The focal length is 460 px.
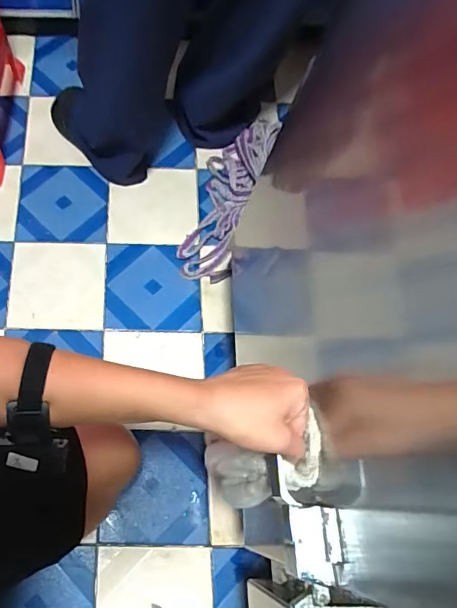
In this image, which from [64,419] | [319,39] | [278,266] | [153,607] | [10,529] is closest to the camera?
[64,419]

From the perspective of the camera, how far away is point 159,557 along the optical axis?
30.62 inches

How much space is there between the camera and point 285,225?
1.087 meters

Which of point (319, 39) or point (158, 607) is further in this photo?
point (319, 39)

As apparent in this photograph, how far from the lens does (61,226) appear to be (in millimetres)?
992

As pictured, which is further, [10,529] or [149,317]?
[149,317]

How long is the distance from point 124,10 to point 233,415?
36.53 inches

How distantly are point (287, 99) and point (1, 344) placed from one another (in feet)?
2.846

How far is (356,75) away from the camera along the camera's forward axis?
1.062m

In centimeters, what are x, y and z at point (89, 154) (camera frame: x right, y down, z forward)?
(-31.7, -33.2, 103.0)

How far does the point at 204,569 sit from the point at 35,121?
1.036m

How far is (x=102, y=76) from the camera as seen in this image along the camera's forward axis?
1072mm

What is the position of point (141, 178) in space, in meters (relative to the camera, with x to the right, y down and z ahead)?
(-0.208, -0.285, 1.082)

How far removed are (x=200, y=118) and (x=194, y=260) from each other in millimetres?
327

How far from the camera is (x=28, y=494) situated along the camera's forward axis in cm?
56.2

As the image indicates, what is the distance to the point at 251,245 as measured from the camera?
1051 millimetres

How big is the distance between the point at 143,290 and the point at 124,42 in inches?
21.00

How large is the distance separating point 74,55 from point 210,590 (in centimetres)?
121.3

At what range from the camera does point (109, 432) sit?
0.626 m

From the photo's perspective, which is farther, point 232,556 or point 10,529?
point 232,556

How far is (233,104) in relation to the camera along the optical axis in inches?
41.14

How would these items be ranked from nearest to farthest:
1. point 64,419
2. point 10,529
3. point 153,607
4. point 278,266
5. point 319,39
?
point 64,419 < point 10,529 < point 153,607 < point 319,39 < point 278,266

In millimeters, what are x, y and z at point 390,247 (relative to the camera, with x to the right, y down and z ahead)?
(333, -114, 1124)
